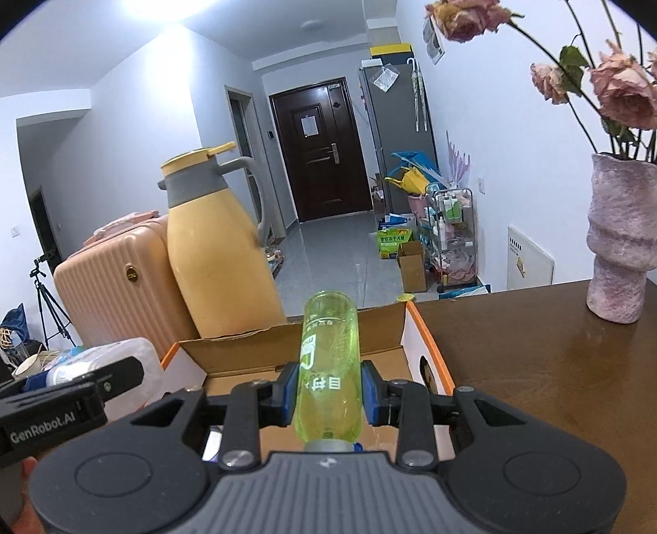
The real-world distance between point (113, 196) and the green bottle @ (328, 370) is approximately three hundred fifty-six centimetres.
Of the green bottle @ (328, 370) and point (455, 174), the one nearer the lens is the green bottle @ (328, 370).
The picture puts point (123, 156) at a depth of two hundred thirty-six centimetres.
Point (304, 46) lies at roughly three hundred twenty-four centimetres from the camera.
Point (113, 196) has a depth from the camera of two hundred fifty-eight centimetres.
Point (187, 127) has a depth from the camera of two hundred twenty-one centimetres.
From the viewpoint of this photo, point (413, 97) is two hundred twenty-nine centimetres away.
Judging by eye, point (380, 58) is two hundred seventeen centimetres from the camera.
